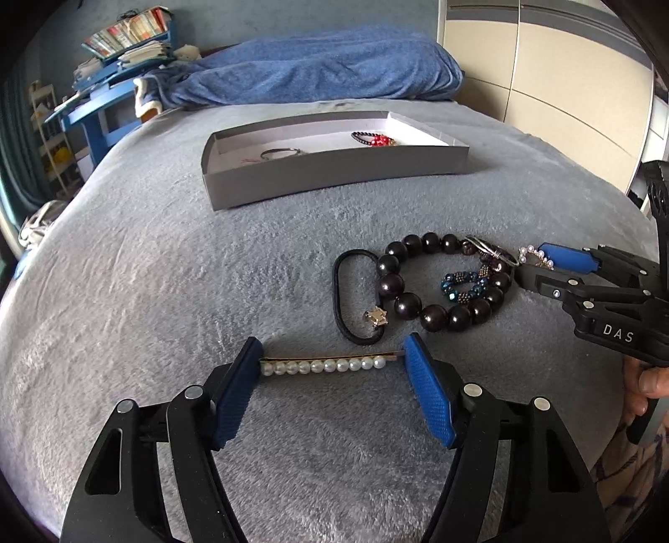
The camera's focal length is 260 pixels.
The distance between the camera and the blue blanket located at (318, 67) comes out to 75.9 centimetres.
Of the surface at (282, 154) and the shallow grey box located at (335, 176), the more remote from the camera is the surface at (282, 154).
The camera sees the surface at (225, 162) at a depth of 29.1 centimetres.
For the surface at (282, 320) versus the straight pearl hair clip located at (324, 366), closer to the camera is the straight pearl hair clip located at (324, 366).
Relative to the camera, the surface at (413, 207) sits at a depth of 20.8 centimetres.
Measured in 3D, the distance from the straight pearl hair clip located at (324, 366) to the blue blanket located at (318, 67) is 107.4 centimetres.
